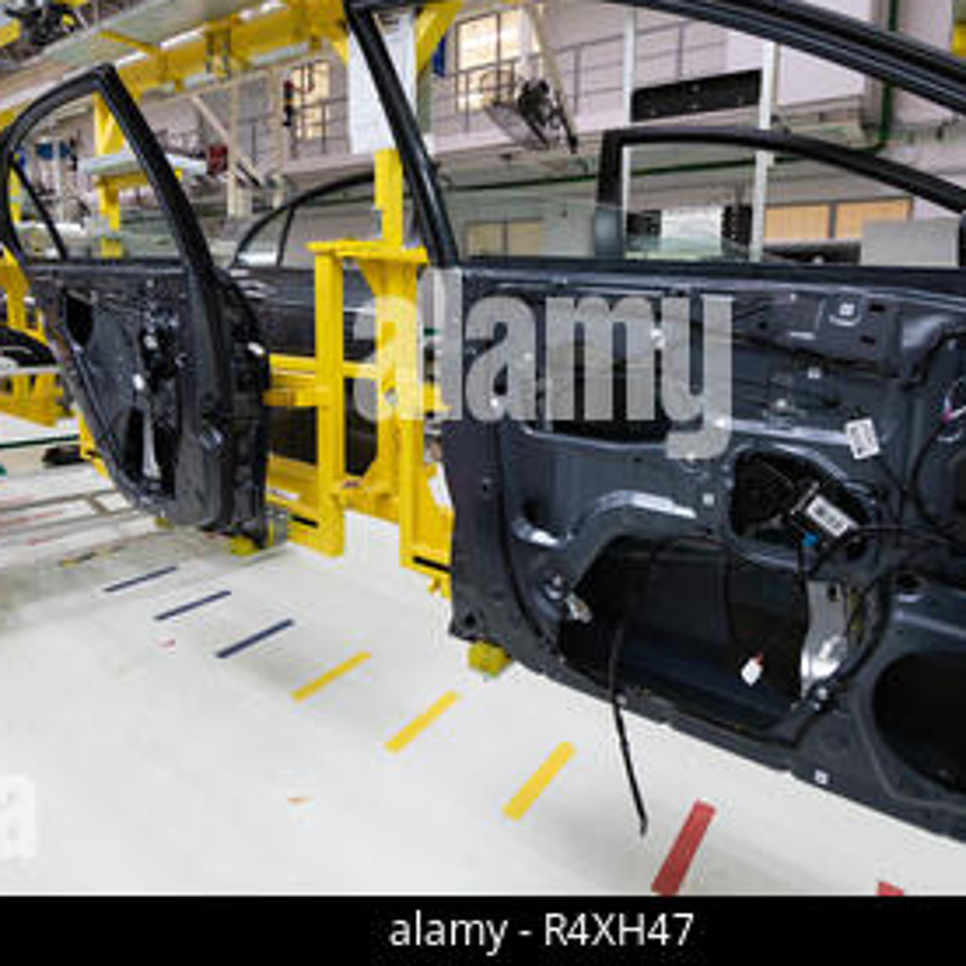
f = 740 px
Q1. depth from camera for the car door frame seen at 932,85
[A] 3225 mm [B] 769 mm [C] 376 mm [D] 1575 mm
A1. B

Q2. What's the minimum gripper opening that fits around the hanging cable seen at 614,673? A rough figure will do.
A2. 10 mm.

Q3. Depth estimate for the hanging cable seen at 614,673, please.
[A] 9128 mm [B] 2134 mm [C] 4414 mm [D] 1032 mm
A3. D

